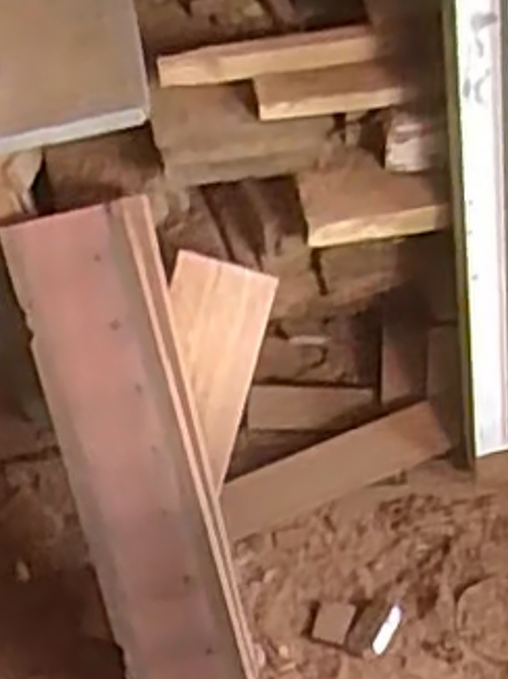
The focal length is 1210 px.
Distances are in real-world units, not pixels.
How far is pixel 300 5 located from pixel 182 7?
5.30 inches

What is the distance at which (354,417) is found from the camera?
1.51 m

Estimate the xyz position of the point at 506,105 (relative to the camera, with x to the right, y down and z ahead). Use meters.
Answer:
(0.238, -0.219, 1.146)

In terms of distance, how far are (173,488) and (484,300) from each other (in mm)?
378

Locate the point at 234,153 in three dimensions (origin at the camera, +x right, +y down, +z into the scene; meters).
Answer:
(-0.019, -0.187, 1.259)

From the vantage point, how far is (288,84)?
1.26 meters

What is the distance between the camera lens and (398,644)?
134.8cm

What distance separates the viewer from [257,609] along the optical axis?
4.605 ft

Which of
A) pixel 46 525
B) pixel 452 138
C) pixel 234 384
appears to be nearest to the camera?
pixel 452 138

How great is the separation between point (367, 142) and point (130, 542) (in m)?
0.48

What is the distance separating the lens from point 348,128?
126.2 cm

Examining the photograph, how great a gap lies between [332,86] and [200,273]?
0.24 meters

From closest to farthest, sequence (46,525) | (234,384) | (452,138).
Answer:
(452,138) → (234,384) → (46,525)

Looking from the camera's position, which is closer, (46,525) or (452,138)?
(452,138)

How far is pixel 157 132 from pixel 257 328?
226mm

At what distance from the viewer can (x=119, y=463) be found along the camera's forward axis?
1.24m

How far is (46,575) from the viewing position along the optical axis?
148.3 cm

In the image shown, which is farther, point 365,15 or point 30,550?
point 30,550

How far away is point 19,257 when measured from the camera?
1.26 meters

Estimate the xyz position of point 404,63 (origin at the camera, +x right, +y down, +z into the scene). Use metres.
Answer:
(0.153, -0.276, 1.241)

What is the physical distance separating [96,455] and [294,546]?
12.95 inches

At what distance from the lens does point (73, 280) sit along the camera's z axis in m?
1.27

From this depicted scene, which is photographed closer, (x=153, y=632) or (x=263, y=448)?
(x=153, y=632)
